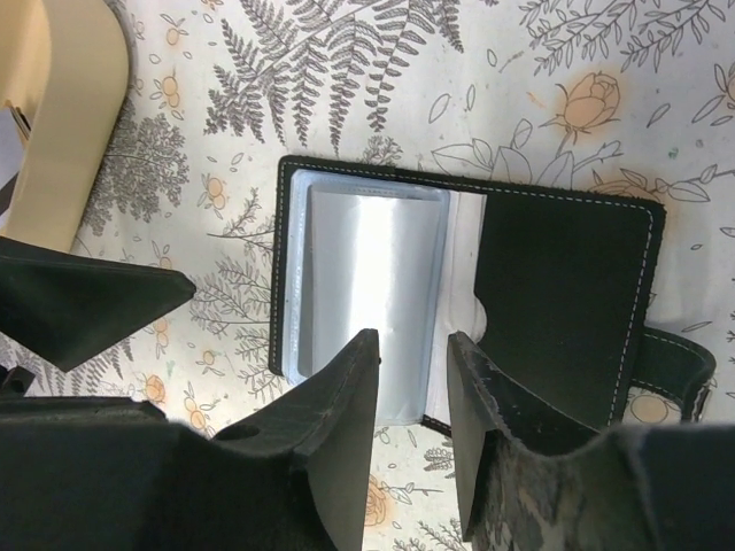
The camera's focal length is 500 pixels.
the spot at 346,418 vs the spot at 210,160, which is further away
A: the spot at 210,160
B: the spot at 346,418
A
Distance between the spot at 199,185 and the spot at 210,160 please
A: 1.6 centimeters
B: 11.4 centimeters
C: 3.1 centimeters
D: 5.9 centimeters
A
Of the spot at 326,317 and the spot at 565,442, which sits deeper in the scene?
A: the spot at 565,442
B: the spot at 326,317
B
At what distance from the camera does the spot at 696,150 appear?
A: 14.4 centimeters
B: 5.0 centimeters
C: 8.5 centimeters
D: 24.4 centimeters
A
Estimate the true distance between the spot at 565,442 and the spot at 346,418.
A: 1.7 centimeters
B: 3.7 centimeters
B
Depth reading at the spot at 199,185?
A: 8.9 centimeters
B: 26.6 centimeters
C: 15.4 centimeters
B
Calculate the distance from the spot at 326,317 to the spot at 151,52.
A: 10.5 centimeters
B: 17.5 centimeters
B
